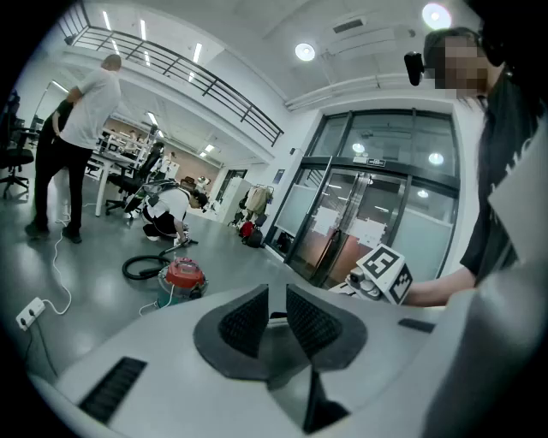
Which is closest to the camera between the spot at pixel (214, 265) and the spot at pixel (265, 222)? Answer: The spot at pixel (214, 265), I think.
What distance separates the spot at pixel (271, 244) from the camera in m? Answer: About 3.5m from the camera.
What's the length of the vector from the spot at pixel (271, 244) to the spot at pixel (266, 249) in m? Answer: approx 0.2m
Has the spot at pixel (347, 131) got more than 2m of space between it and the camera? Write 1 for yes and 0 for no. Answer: 1
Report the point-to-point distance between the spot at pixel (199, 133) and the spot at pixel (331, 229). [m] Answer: My estimate is 5.3m.
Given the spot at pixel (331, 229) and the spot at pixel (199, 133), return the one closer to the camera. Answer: The spot at pixel (331, 229) is in front.
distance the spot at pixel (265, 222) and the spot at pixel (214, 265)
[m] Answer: About 2.0m apart.
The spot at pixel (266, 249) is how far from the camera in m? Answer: Maybe 3.4m.
